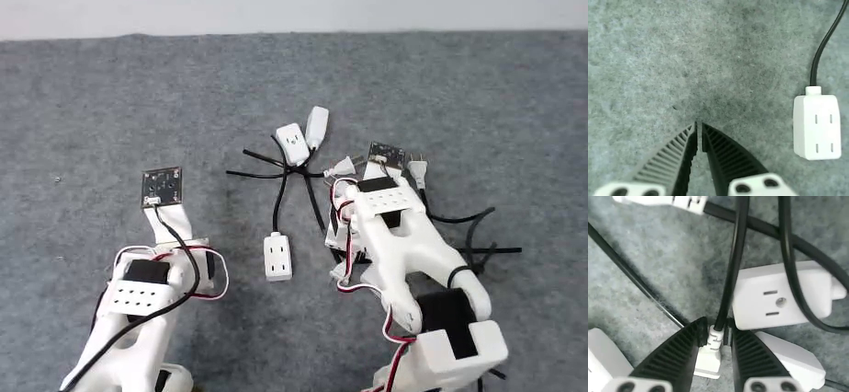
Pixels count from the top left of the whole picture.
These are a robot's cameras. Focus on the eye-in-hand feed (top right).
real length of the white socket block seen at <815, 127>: 0.056 m
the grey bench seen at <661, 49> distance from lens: 0.144 m
